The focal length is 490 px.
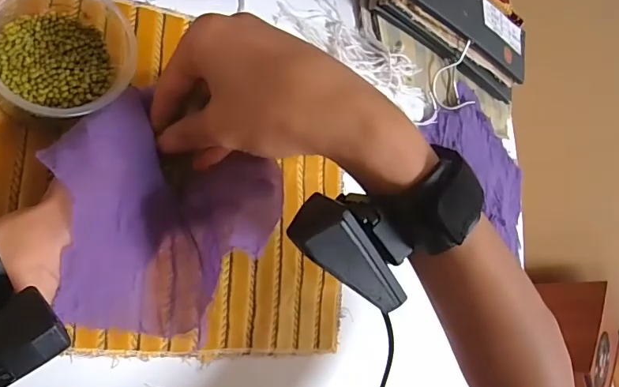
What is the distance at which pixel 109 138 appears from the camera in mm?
239

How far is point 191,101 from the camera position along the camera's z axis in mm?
267

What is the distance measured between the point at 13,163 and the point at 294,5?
0.30m

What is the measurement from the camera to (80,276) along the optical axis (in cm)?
22.8

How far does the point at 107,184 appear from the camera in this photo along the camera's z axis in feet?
0.76

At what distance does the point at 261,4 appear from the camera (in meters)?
0.41

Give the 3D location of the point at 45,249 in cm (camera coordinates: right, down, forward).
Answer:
(-12.8, 2.6, 20.9)

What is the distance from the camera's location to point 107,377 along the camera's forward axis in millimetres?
266

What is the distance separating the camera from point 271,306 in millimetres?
353

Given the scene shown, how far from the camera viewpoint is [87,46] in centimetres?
27.3

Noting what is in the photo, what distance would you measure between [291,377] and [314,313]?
55 millimetres

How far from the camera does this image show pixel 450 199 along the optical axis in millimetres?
202

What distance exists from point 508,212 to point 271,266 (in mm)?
380

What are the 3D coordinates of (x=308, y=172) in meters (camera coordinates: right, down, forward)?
(0.000, -0.013, 0.305)

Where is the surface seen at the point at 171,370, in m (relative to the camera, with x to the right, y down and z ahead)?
(-0.088, 0.117, 0.294)
